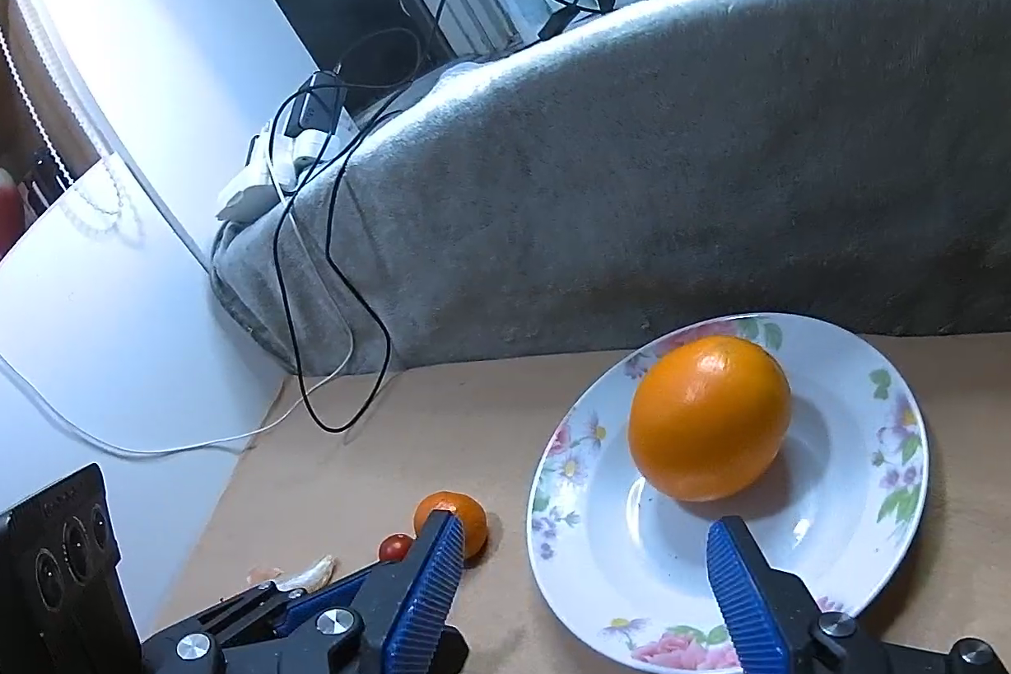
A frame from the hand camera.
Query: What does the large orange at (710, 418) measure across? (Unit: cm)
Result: 6.4cm
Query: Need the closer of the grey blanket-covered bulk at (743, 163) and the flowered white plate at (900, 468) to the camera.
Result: the flowered white plate
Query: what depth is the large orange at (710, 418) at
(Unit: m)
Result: 0.181m
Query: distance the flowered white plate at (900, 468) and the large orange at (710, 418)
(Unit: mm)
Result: 79mm
